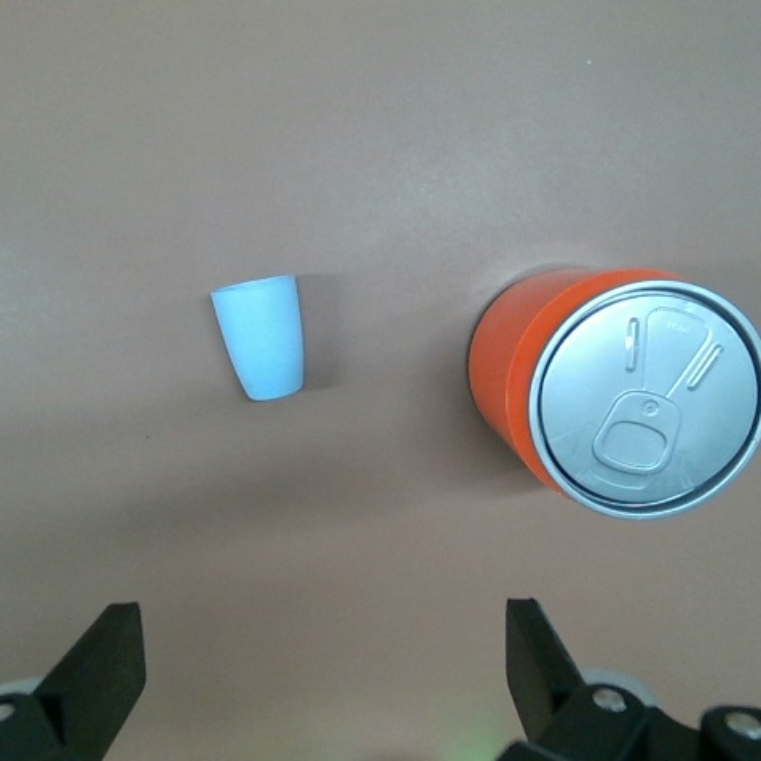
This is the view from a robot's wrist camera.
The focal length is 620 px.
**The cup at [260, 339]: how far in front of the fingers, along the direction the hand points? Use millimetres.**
399

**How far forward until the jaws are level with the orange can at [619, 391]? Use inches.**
10.5

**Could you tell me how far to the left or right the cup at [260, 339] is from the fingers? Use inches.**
3.1 to the left

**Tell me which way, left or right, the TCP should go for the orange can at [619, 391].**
right

